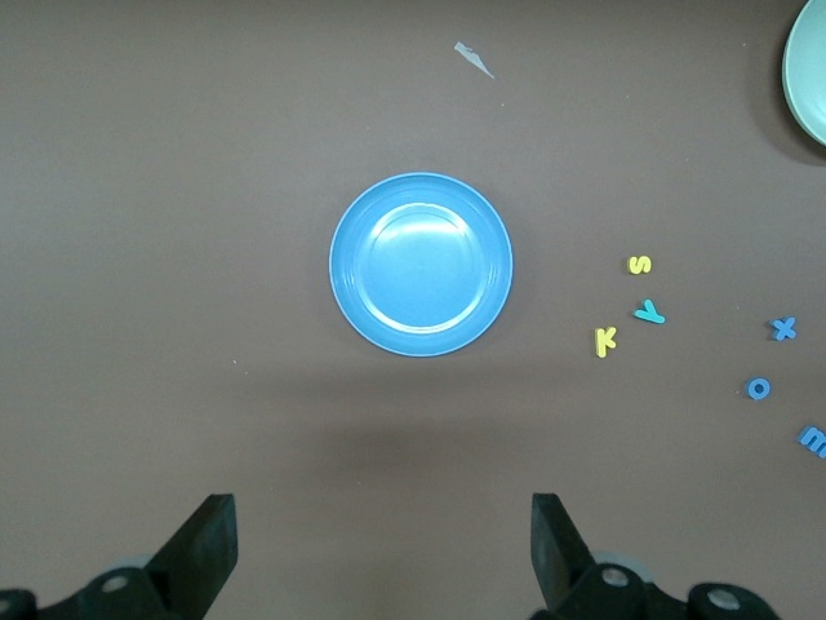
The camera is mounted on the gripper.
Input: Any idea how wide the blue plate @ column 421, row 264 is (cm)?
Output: 19.7 cm or so.
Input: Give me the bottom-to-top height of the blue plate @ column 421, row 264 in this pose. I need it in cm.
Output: I'd say 2.0 cm.
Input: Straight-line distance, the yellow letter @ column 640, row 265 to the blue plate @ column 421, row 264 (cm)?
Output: 24.9 cm
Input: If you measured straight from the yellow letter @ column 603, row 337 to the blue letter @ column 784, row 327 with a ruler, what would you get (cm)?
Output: About 20.6 cm apart.
